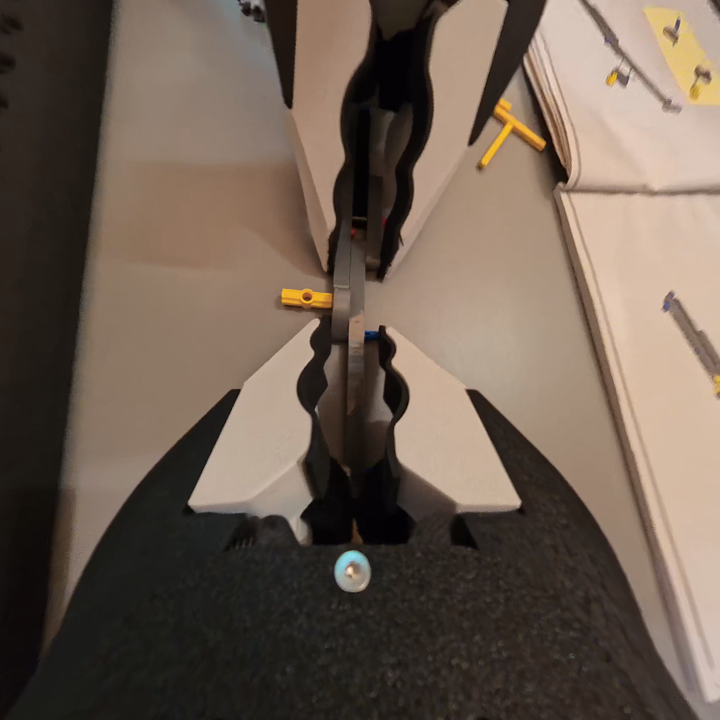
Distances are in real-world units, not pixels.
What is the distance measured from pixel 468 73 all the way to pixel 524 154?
0.11 m

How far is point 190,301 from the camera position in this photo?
14.4 centimetres

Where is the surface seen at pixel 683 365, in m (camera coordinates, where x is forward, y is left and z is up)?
(0.179, -0.188, -0.003)

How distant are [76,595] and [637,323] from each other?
252 millimetres

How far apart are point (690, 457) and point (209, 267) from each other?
0.27 m

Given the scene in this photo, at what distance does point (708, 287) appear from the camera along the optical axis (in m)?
0.19

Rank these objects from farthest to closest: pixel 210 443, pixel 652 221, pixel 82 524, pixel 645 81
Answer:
pixel 645 81 → pixel 652 221 → pixel 82 524 → pixel 210 443

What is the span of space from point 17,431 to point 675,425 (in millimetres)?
304

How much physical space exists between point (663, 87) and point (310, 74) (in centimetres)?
27.8

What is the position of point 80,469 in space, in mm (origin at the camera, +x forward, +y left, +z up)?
(123, 113, -44)

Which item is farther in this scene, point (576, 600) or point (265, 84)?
point (265, 84)

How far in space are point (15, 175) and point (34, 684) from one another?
0.17 metres

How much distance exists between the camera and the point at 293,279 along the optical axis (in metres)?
0.15

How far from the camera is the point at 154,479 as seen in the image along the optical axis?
0.07m

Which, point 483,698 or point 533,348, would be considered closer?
point 483,698

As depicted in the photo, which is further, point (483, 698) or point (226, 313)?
point (226, 313)

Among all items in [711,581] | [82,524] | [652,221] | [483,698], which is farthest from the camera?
[652,221]

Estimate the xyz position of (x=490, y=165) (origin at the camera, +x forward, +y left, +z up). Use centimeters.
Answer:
(19.0, -8.0, 12.1)

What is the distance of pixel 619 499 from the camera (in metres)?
0.16

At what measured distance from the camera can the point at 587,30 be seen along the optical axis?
224 mm

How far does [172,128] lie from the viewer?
0.16 meters

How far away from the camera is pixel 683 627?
14.8cm

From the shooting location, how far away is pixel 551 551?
0.06 meters
